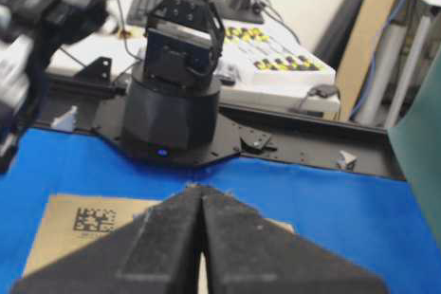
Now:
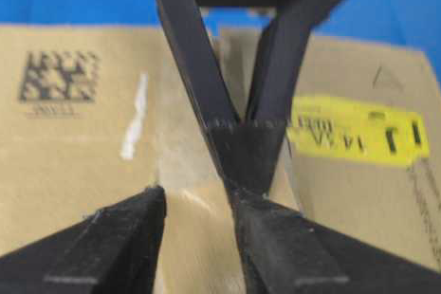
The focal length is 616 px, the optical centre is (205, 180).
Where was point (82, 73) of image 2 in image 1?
[106, 219]
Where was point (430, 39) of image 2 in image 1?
[317, 233]
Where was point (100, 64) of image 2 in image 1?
[115, 216]
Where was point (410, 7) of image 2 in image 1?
[306, 213]
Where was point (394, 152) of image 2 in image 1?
hidden
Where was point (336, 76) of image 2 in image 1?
hidden
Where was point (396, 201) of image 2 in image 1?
hidden
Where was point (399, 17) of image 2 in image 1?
[298, 218]
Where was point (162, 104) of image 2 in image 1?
hidden
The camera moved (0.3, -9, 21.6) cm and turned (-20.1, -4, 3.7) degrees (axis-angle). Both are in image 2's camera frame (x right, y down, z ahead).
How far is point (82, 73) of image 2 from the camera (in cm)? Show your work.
Same point in image 1: (106, 219)
Lens distortion: small
With the camera's turn undone = (106, 219) rotated by (20.1, 4, -3.7) degrees = (143, 4)
Parallax in y = 4 - 73 = -69 px
Pixels from centre = 4 - 180 = -176 px
Depth = (focal length * move down - pixels from centre * move ahead) / parallax = (616 * (-9) - (-176) * 21.6) / (-69) = (-5544 - (-3801.6)) / (-69) = -1742.4 / (-69) = 25.3 cm
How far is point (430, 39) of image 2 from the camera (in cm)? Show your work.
Same point in image 1: (317, 233)
Lens distortion: small
With the camera's turn undone = (317, 233) rotated by (20.1, 4, -3.7) degrees = (363, 3)
Parallax in x = 363 - 430 = -67 px
Pixels from centre = 363 - 205 = 158 px
Depth = (focal length * move right - pixels from centre * move ahead) / parallax = (616 * 0.3 - 158 * 21.6) / (-67) = (184.8 - 3412.8) / (-67) = -3228 / (-67) = 48.2 cm
